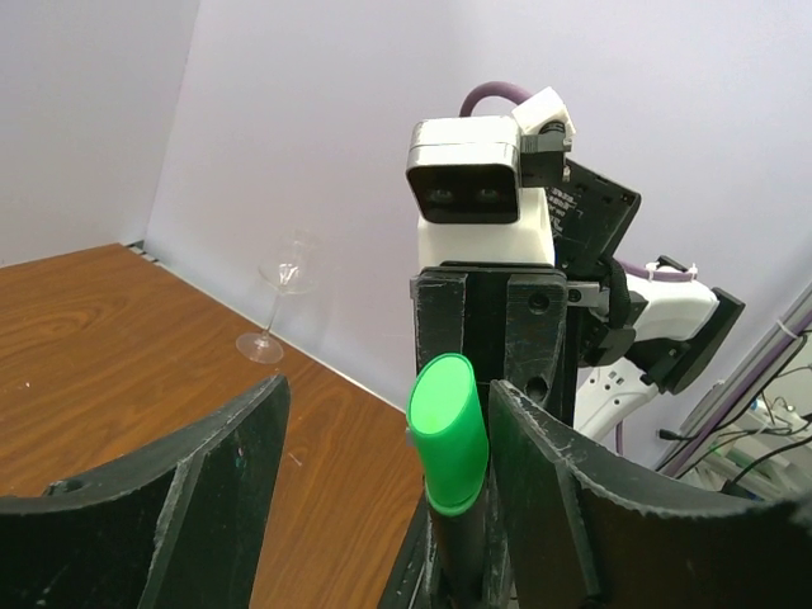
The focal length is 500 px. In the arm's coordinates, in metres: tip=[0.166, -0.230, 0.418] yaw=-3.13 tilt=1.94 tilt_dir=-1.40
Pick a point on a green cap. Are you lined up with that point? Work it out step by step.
Green cap: pixel (447, 425)
Going straight down, the gripper lands: below the image
Offset right in the image: about 0.010 m
Offset up in the image: about -0.031 m (as if seen from straight overhead; perspective puts the point's pixel above the landing spot)
Image right, in the arm's axes = (cos(yaw), sin(yaw)) = (cos(-3.13), sin(-3.13)) = (-1.000, -0.012)
Image up, in the arm's axes = (-sin(yaw), cos(yaw)) = (0.012, -1.000)
Move = offset right * image right + offset up * image up = 0.010 * (-1.000, -0.012) + (-0.031) * (0.012, -1.000) = (-0.010, 0.031) m
Target = tip + move = (0.166, -0.230) + (-0.010, 0.031) = (0.156, -0.199) m
Length of the move = sqrt((-0.010)^2 + 0.031^2) = 0.033 m
Lined up (within 0.02 m)? 0.033 >= 0.02, so no
